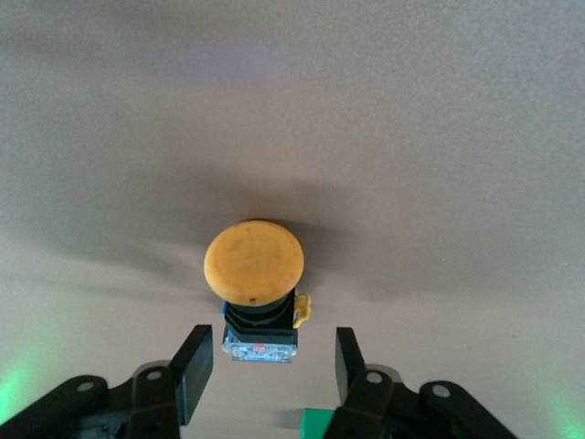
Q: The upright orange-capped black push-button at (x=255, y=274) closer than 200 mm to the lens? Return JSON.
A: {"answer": true}
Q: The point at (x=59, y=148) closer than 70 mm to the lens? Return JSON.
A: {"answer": false}
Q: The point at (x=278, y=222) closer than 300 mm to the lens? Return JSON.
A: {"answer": true}
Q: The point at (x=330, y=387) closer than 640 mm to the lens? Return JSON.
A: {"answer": true}
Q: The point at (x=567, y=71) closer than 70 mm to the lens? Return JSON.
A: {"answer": false}
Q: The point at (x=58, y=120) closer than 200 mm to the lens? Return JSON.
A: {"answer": true}
